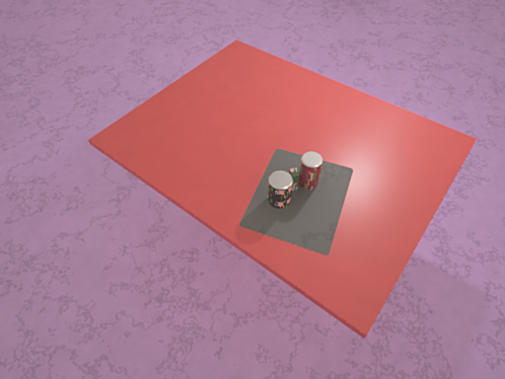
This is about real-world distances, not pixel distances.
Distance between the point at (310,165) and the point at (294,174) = 6cm
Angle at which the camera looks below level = 53 deg
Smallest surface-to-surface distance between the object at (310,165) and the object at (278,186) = 5cm
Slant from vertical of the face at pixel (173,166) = 90 deg
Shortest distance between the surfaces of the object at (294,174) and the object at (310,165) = 1cm
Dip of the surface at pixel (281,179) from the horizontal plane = 0 deg
